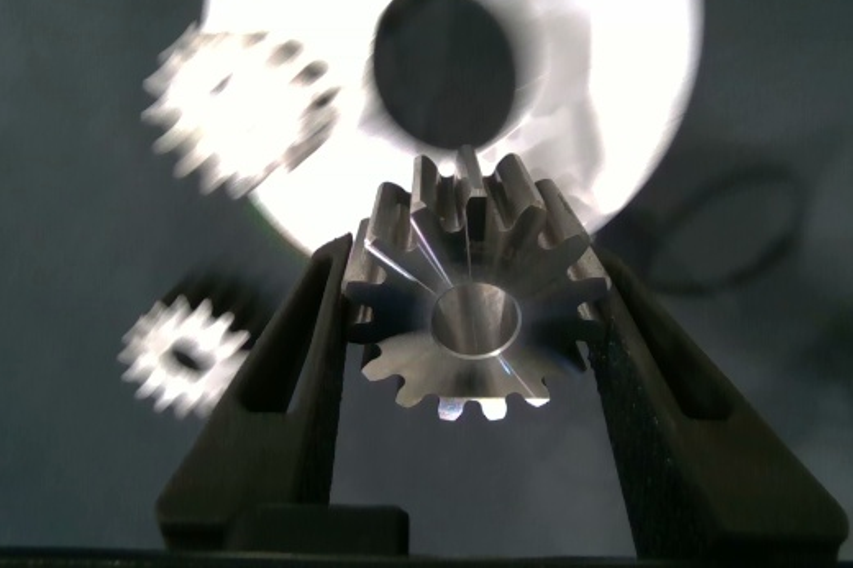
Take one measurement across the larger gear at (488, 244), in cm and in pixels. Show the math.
Actual span ≈ 5.1 cm
Endpoints: (439, 399), (516, 159)
Span in pixels = √((516 − 439)² + (399 − 159)²) = 252 px
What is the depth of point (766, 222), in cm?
18.0
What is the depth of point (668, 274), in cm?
18.9
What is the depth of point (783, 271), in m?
0.187
